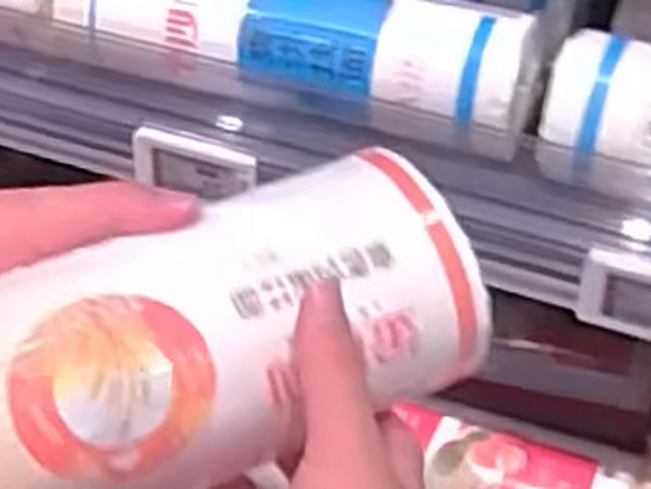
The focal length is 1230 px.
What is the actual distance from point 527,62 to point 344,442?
0.806 feet

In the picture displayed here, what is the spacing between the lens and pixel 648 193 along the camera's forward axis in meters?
0.541

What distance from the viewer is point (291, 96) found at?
1.978 feet

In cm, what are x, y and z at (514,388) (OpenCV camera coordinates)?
(12.6, 9.6, 81.6)

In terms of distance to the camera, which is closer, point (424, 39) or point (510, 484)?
point (424, 39)

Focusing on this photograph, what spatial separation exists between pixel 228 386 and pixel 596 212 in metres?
0.225

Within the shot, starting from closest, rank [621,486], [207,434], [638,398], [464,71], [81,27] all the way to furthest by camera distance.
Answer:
1. [207,434]
2. [464,71]
3. [81,27]
4. [621,486]
5. [638,398]

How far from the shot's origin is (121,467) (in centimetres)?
39.7

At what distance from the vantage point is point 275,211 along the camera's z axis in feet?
1.477

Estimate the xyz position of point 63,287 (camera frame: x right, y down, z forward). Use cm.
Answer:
(-8.9, 1.5, 42.0)

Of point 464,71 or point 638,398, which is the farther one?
point 638,398

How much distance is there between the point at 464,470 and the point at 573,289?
7.41 inches

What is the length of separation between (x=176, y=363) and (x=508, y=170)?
23.5 centimetres

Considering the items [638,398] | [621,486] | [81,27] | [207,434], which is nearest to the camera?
[207,434]

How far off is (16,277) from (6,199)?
0.037m

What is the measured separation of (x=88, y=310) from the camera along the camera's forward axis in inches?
16.00

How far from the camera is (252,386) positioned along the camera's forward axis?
41.2cm

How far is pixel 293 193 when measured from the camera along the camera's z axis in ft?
1.500

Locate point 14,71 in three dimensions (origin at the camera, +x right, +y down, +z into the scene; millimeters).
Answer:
(-170, -94, 677)

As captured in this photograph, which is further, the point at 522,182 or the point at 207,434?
the point at 522,182

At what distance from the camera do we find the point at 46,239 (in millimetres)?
438

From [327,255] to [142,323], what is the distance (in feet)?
0.232

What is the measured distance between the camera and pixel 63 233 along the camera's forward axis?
0.438 m
